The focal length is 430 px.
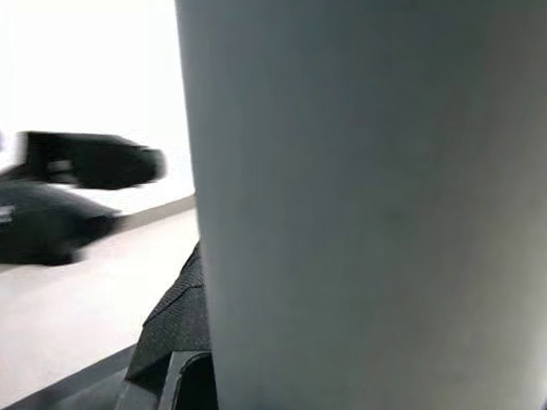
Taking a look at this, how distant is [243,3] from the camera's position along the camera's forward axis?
0.04 m

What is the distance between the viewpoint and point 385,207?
0.04 metres

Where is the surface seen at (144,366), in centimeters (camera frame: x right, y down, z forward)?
(-1.9, 2.4, 6.5)

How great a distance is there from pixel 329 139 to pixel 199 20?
19 millimetres

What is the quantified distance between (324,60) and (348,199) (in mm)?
14

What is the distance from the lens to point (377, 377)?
0.06m

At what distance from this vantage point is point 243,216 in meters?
0.05

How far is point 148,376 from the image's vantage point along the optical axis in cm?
6.4

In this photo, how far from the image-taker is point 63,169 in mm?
243

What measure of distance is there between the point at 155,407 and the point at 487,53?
0.06 metres

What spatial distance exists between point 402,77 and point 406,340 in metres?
0.03

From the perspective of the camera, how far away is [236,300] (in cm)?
5.9

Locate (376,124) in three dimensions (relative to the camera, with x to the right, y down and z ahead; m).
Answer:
(0.010, -0.008, 0.041)

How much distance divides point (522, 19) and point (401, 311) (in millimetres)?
32

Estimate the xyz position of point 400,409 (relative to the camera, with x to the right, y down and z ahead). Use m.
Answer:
(0.017, 0.027, 0.057)

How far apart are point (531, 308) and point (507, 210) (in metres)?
0.01

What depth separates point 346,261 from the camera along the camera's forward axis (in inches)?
1.89

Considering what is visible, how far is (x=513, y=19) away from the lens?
0.122ft
